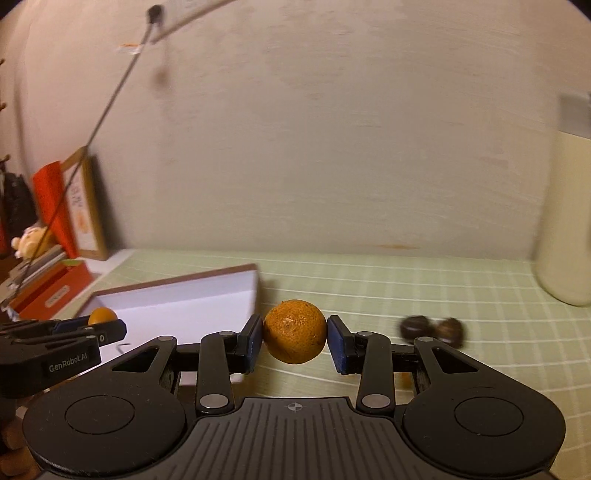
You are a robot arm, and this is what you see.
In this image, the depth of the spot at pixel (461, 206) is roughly 14in.
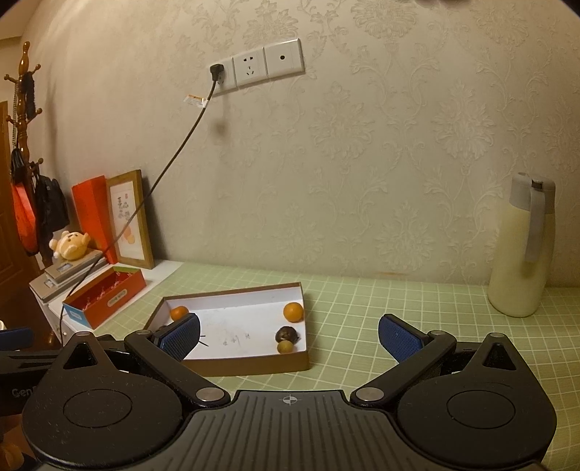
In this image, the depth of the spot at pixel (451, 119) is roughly 18in.
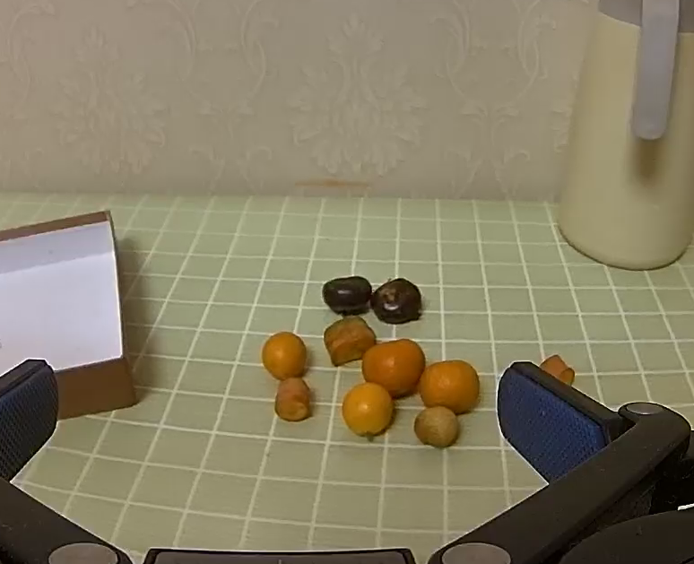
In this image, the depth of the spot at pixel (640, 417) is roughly 4in.
